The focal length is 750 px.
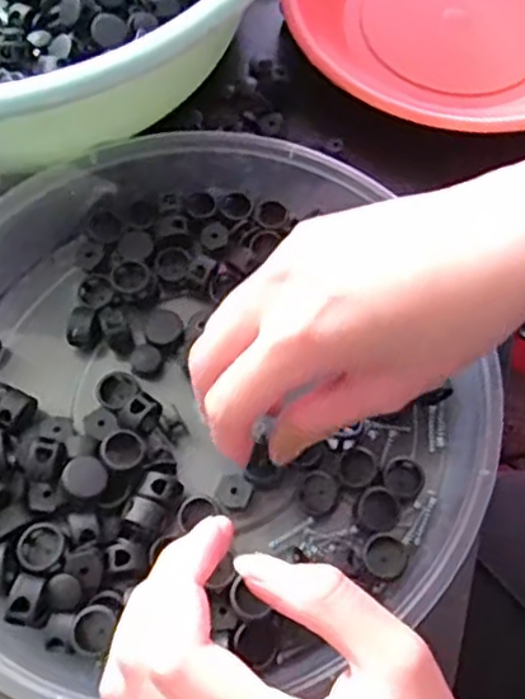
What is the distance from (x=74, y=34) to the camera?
15.24 inches

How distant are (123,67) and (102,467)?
6.00 inches

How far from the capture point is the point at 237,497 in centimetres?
30.1

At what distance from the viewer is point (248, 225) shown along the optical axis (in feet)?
1.153

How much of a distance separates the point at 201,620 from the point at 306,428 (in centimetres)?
9.0

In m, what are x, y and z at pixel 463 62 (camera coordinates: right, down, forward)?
(0.113, -0.162, 0.410)

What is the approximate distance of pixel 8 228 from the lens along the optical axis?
0.339 meters

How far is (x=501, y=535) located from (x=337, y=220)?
268 mm

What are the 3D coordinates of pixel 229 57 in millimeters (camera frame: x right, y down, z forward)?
(-18, -159, 402)

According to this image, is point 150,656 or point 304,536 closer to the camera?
point 150,656

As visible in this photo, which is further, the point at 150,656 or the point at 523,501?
the point at 523,501

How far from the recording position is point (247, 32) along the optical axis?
1.379ft

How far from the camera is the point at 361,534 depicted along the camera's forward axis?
295mm

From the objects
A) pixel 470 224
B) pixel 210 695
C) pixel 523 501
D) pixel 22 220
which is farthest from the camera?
pixel 523 501

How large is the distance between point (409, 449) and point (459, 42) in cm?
24.4

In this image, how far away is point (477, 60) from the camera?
0.410m

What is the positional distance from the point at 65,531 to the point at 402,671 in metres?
0.135

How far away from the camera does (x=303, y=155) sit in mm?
337

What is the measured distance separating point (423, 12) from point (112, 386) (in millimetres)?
278

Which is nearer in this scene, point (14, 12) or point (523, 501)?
point (14, 12)

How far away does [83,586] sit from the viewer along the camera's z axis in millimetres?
279

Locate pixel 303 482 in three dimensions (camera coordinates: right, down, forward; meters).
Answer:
(0.017, 0.054, 0.308)

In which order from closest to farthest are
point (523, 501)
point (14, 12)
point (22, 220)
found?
1. point (22, 220)
2. point (14, 12)
3. point (523, 501)
